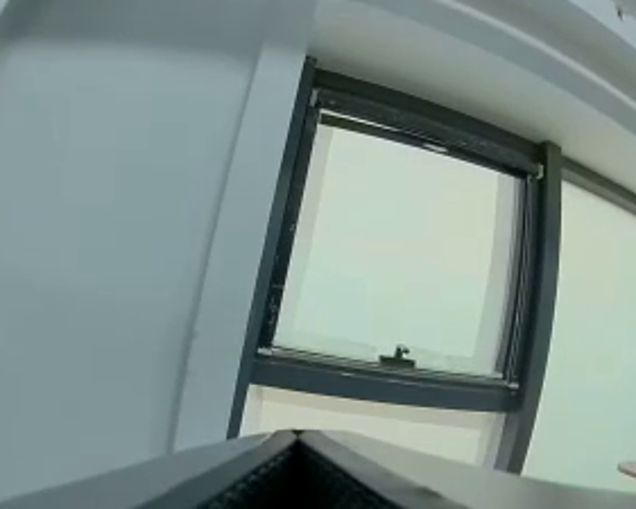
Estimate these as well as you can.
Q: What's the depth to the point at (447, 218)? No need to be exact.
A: 1109 millimetres
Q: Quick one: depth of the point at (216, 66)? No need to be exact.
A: 661 millimetres
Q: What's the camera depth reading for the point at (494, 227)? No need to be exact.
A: 1144 millimetres
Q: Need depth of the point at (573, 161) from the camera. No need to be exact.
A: 1189 millimetres
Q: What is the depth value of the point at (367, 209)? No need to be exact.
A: 1063 millimetres
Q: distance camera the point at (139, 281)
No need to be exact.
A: 581 millimetres
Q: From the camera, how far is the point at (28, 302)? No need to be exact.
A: 532 millimetres
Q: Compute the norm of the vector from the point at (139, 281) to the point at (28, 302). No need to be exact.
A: 241 millimetres
